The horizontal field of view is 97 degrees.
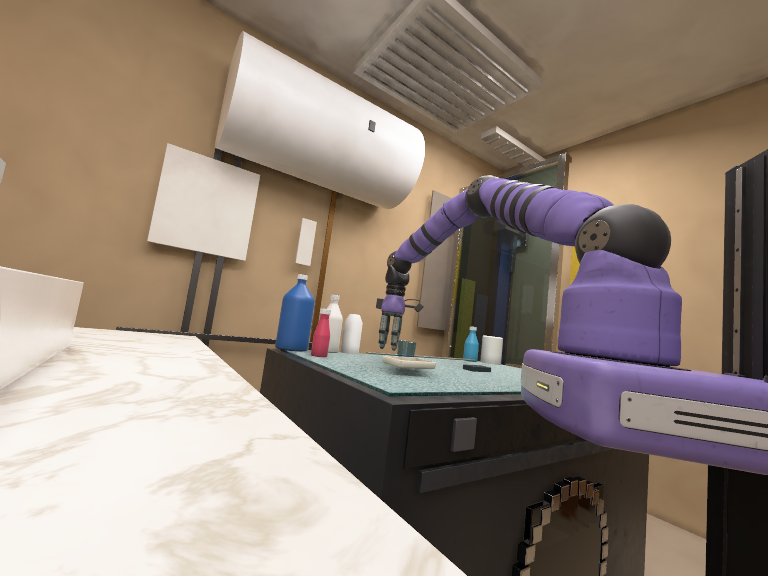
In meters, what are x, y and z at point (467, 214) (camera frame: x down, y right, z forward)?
(-0.185, 0.210, 0.857)

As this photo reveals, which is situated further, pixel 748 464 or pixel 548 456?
pixel 548 456

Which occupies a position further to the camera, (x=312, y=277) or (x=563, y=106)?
(x=563, y=106)

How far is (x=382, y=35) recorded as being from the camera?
196.0 cm

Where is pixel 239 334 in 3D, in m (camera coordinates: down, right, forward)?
(0.278, -0.864, 2.039)

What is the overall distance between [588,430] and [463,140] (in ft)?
10.27

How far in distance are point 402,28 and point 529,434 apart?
80.92 inches

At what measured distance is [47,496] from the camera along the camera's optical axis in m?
0.20

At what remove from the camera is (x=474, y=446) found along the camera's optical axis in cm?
68.9

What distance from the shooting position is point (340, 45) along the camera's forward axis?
2.17 m

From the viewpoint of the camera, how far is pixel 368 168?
2.09 meters

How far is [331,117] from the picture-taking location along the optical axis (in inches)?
73.70

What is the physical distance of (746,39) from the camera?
1790mm

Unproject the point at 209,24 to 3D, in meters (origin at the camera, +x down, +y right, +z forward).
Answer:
(-1.527, -1.011, 1.975)

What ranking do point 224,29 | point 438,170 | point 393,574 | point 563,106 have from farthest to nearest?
1. point 438,170
2. point 563,106
3. point 224,29
4. point 393,574

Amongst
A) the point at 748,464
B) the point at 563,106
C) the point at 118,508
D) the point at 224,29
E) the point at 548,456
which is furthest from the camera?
the point at 563,106

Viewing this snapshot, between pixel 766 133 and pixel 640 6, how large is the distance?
1.10m

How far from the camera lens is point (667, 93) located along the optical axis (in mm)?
2219

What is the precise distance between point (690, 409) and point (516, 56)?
2279 mm

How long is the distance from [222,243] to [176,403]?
171.4 cm

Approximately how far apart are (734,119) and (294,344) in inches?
114.22

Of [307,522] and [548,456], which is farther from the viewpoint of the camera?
[548,456]

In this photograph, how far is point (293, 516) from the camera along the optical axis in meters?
0.21
